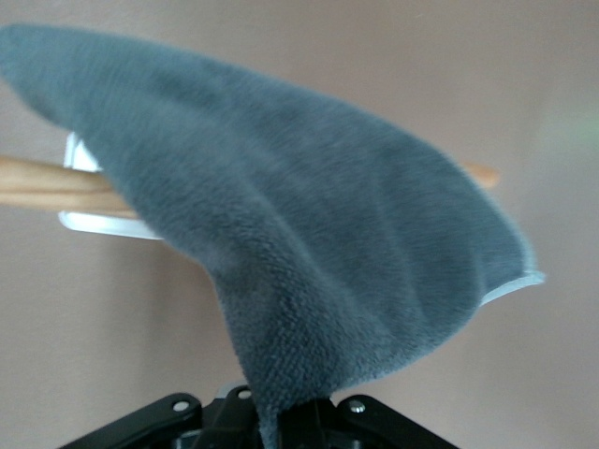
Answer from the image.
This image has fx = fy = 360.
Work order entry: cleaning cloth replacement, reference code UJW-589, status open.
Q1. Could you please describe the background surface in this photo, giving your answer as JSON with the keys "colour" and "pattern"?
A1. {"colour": "beige", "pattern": "plain"}

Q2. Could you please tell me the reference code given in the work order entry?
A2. UJW-589

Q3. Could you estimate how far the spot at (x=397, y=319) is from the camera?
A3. 14.1 centimetres

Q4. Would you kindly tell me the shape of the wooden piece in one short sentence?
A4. It is long, straight and rounded like a rod.

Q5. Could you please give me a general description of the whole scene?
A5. A grey-blue cloth hangs over a light wooden rod, hiding much of it, in front of a plain beige background. Black gripper parts at the bottom edge meet the lower corner of the cloth, and part of a white object shows behind the rod on the left.

